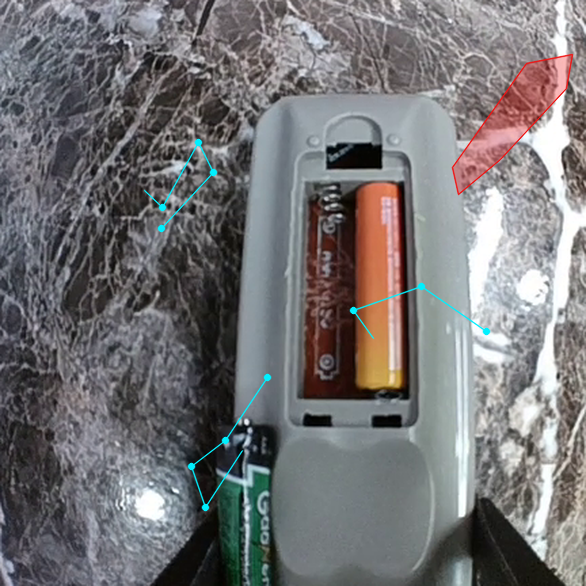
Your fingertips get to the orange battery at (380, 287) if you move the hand zero centimetres right, five centimetres up and one centimetre forward.
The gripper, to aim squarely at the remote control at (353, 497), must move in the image up.
